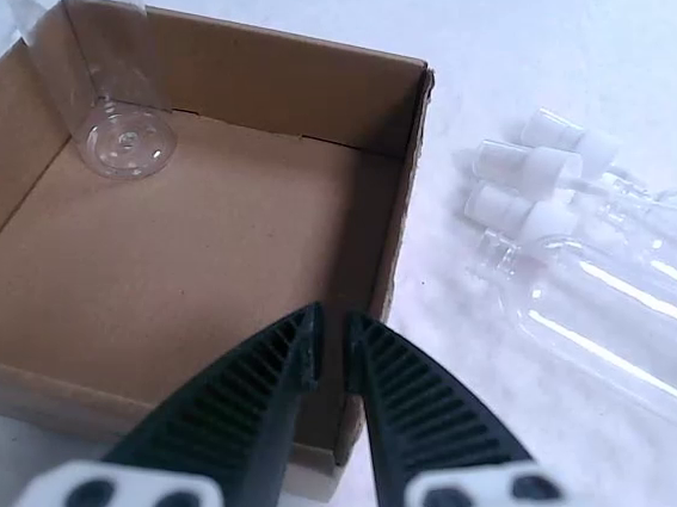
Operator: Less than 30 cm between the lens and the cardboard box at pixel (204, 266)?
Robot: Yes.
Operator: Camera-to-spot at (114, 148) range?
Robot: 23.2 cm.
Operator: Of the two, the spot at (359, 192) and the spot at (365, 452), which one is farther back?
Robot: The spot at (359, 192).
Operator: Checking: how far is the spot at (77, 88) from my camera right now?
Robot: 20.2 cm.
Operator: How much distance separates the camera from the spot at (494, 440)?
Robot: 8.9 cm.
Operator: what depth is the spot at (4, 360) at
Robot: 19.1 cm.
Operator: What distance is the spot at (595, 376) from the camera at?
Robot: 19.7 cm.
